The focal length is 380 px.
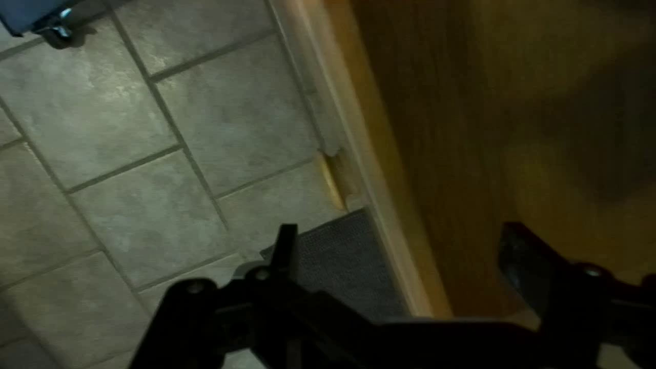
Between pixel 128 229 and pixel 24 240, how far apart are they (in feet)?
0.824

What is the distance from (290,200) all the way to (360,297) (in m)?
0.392

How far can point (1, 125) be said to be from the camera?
2.813 feet

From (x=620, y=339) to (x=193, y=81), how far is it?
912mm

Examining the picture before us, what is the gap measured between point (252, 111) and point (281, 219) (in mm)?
299

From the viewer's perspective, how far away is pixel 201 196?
97.9 centimetres

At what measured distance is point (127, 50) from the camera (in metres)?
0.837

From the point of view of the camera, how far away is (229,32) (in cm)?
84.7

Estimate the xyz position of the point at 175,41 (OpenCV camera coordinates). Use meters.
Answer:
(-0.347, -0.326, 0.842)

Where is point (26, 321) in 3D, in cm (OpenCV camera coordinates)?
(-83.2, 36.7, 103.1)

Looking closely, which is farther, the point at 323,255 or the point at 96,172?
the point at 323,255

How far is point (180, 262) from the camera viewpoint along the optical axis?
1.038 metres

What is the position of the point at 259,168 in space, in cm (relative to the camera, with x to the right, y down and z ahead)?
(-18.4, -4.8, 97.3)

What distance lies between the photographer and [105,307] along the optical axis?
105.1 cm

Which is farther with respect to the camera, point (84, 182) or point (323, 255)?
point (323, 255)

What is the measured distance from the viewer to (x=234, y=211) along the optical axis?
100.6cm

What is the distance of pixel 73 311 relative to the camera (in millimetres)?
1042

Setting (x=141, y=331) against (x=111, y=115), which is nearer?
(x=111, y=115)

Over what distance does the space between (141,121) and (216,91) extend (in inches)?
7.49

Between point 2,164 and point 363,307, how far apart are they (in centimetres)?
101.4

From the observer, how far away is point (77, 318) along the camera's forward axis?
3.448ft
